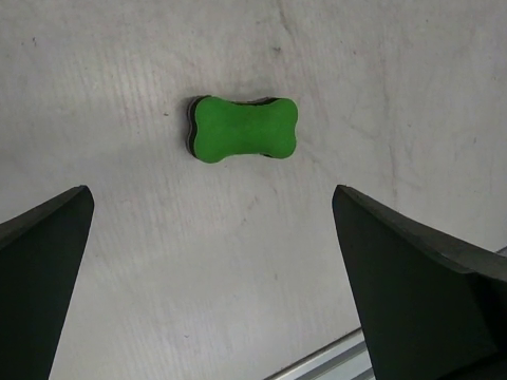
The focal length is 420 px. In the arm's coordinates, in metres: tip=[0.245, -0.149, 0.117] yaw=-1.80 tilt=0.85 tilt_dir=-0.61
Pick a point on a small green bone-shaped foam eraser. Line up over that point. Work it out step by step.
Small green bone-shaped foam eraser: at (226, 128)
Going straight down, the gripper lands at: (141, 158)
Gap right in the image ≈ 0.049 m
Gap up in the image ≈ 0.018 m
Image right, in the arm's axes = (cos(yaw), sin(yaw)) = (cos(-1.80), sin(-1.80)) = (-0.227, -0.974)
Image up, in the arm's axes = (-sin(yaw), cos(yaw)) = (0.974, -0.227)
Move = gap right × image right + gap up × image up = 0.049 × (-0.227, -0.974) + 0.018 × (0.974, -0.227) = (0.006, -0.052) m
Target = tip + move = (0.245, -0.149) + (0.006, -0.052) = (0.251, -0.201) m
Distance to move = √(0.006² + (-0.052)²) = 0.052 m
Lined up already (within 0.02 m)? 0.052 ≥ 0.02, so no
